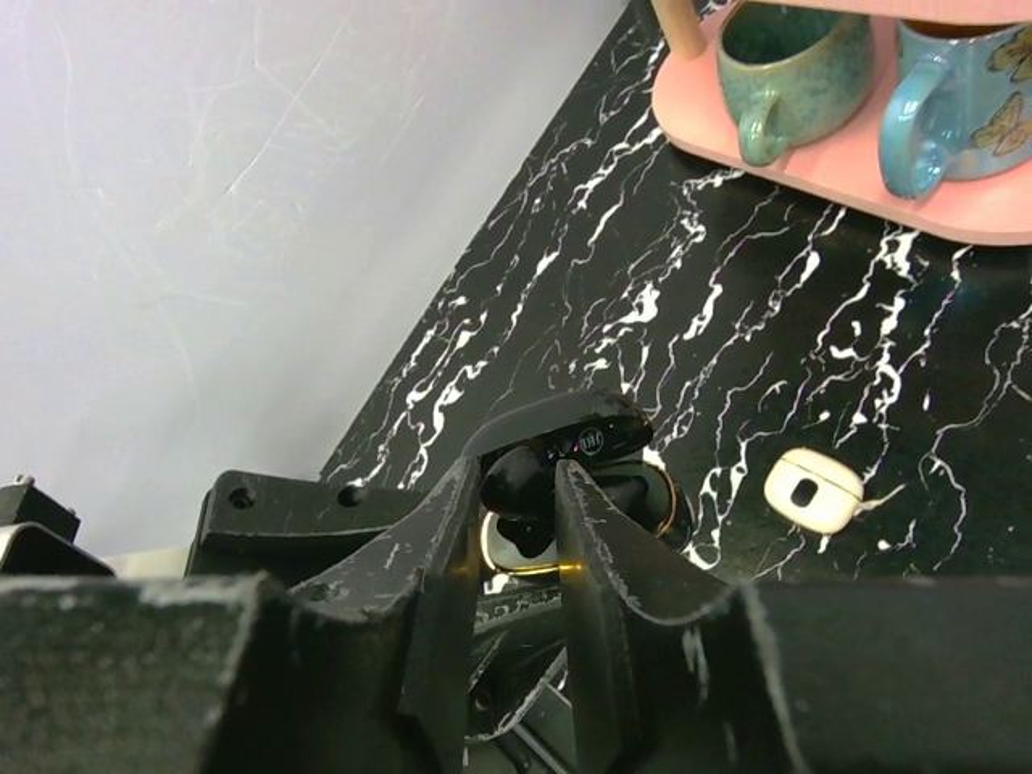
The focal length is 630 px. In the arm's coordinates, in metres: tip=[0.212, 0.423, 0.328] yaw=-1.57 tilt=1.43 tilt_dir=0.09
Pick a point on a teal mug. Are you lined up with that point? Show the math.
Teal mug: at (794, 65)
Going straight down, the gripper lands at: (522, 481)
Error right in the image ~ 0.098 m
Error up in the image ~ 0.337 m
Image right, in the arm's axes = (cos(yaw), sin(yaw)) = (cos(-1.57), sin(-1.57)) = (0.001, -1.000)
Image up, in the arm's axes = (-sin(yaw), cos(yaw)) = (1.000, 0.001)
Move = error right * image right + error up * image up = 0.098 * (0.001, -1.000) + 0.337 * (1.000, 0.001) = (0.337, -0.098) m
Goal = tip + move = (0.212, 0.423) + (0.337, -0.098) = (0.549, 0.325) m
Length of the move = sqrt(0.337**2 + (-0.098)**2) = 0.351 m
Lined up (within 0.02 m)? 0.351 >= 0.02, so no
